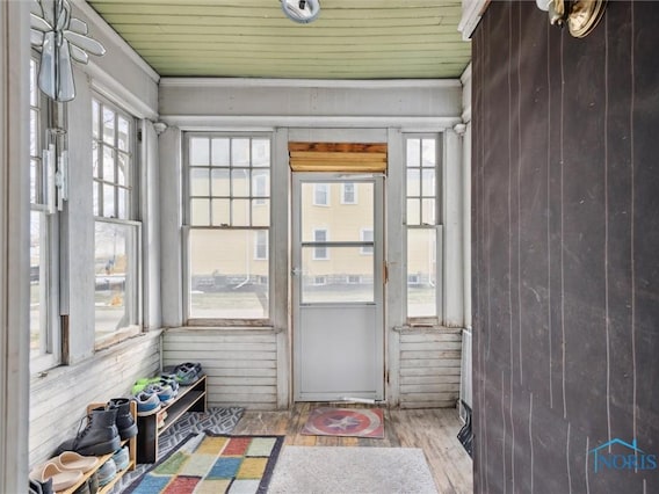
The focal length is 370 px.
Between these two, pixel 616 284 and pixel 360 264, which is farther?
pixel 360 264

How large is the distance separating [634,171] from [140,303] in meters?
3.20

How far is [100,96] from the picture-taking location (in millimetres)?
2577

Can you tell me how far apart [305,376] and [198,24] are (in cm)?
285

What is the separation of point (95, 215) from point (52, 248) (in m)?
0.44

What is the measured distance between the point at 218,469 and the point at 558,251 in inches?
92.2

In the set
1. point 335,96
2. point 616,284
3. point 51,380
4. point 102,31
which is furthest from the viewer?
point 335,96

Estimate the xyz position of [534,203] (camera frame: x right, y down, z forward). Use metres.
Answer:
(0.56, -0.12, 0.99)

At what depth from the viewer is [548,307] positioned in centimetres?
93

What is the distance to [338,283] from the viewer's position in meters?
3.43

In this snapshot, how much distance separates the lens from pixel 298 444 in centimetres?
262

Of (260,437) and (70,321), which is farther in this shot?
(260,437)

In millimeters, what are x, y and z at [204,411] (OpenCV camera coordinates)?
(-1026, 1356, 3127)

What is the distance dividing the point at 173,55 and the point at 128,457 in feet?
9.01

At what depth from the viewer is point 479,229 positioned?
1.37 metres

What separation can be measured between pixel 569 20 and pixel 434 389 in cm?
295

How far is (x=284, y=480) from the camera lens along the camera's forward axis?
7.28 ft

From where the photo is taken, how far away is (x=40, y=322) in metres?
2.11

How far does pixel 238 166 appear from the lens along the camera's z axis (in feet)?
10.9

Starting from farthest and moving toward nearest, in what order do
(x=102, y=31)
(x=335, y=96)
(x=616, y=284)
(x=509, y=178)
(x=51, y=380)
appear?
(x=335, y=96), (x=102, y=31), (x=51, y=380), (x=509, y=178), (x=616, y=284)

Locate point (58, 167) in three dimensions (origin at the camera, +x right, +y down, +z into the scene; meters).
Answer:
(-1.46, -0.43, 2.08)

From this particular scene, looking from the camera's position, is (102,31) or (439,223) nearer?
(102,31)

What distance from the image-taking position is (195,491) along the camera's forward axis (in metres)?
2.14
